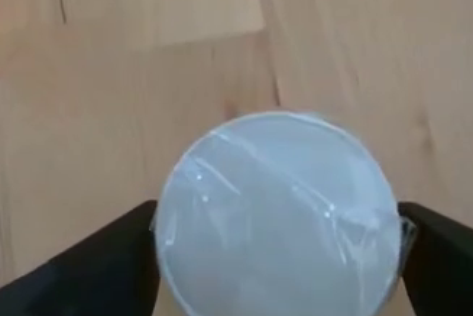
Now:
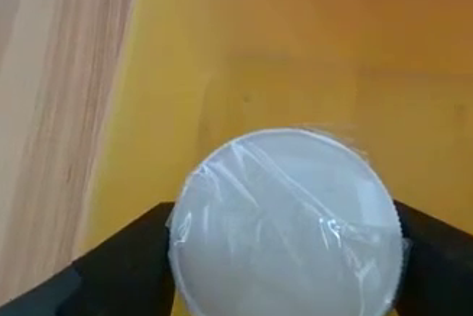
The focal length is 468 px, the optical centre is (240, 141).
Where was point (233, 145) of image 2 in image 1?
moved
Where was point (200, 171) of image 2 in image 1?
moved
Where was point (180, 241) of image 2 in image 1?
moved
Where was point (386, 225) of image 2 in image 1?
moved
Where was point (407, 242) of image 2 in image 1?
on the gripper
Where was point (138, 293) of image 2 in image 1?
on the gripper
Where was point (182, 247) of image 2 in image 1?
moved
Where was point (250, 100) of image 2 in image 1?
out of view
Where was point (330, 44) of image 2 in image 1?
out of view
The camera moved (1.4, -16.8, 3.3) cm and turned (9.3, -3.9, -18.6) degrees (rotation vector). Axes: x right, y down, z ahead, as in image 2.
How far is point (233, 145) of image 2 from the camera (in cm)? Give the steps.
Match in image 1: it moved, so can't triangulate
Depth by eye ≈ 9.4 cm
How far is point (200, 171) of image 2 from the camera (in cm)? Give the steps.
Match in image 1: it moved, so can't triangulate
Depth by eye ≈ 9.2 cm
